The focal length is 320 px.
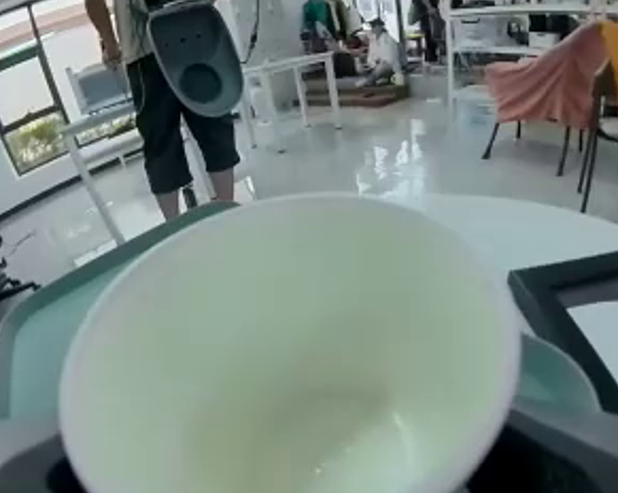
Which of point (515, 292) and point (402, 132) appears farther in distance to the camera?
point (402, 132)

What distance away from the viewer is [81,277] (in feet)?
0.836

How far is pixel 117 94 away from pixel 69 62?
3050mm

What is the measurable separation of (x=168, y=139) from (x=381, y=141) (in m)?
1.827

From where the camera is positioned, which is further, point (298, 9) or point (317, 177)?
point (298, 9)

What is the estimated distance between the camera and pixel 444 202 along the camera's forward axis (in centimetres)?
28.0

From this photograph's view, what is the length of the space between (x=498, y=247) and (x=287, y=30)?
5.400 m

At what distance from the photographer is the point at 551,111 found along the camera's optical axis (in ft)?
4.803

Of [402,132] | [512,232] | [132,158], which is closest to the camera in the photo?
[512,232]

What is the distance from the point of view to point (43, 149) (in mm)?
3360

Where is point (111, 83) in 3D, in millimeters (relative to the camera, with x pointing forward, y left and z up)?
(1450, 1063, 878)

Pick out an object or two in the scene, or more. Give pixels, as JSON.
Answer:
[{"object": "cream cup", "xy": [292, 381]}]

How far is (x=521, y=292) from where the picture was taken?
0.157m

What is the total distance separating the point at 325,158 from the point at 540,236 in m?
2.378

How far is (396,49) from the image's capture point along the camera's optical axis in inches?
146.02

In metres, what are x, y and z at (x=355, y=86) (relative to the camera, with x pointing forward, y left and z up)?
(3.997, -0.633, 2.141)

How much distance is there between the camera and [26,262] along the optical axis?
1.916 meters

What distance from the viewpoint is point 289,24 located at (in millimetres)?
4478
